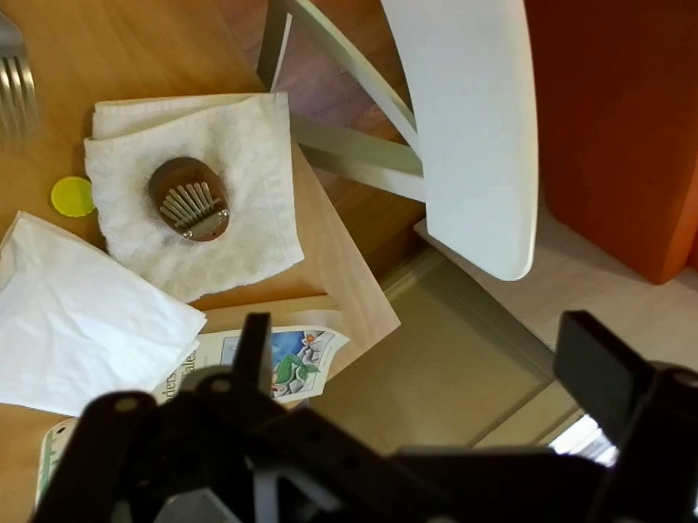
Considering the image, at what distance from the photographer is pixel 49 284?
406mm

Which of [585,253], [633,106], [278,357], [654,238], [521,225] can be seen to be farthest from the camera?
[585,253]

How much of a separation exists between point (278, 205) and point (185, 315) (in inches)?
4.76

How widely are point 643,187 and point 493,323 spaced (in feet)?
1.754

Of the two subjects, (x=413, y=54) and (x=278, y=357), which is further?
(x=278, y=357)

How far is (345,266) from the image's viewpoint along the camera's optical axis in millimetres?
550

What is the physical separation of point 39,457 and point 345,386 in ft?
3.430

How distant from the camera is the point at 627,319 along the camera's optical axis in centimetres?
125.2

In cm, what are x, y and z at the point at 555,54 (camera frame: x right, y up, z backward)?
(38.7, 39.2, -103.4)

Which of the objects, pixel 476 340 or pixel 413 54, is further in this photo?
pixel 476 340

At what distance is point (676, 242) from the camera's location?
1.128 m

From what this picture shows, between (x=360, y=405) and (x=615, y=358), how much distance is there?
1.355 meters

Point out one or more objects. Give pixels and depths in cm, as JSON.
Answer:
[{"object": "white chair", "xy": [473, 131], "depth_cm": 34.7}, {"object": "white napkin", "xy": [75, 327], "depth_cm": 43.5}, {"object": "folded cream towel", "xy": [263, 196], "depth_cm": 43.8}]

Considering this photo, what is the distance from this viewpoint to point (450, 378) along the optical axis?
141.3cm

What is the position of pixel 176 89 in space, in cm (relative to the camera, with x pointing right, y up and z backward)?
(-12.7, 12.7, -38.6)

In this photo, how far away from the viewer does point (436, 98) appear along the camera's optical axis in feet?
1.162

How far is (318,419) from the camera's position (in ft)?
0.313

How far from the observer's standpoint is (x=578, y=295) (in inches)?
52.27
